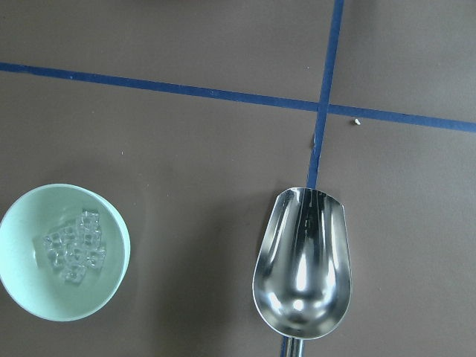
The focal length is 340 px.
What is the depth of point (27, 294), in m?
0.354
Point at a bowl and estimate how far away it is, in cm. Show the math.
Position in the image: (39, 288)
Endpoints: (65, 184), (65, 320)
Size in pixels = 320 - 184 = 136 px
True size ≈ 13.6 cm
Distance from the camera = focal length · true size / size in pixels = 340 · 13.6 / 136 = 34.0 cm
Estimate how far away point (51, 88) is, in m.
0.394
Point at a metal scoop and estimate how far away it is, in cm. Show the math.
Position in the image: (301, 279)
Endpoints: (254, 272), (350, 272)
Size in pixels = 350 - 254 = 96 px
True size ≈ 9.7 cm
Distance from the camera = focal length · true size / size in pixels = 340 · 9.7 / 96 = 34.4 cm
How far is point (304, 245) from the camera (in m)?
0.351
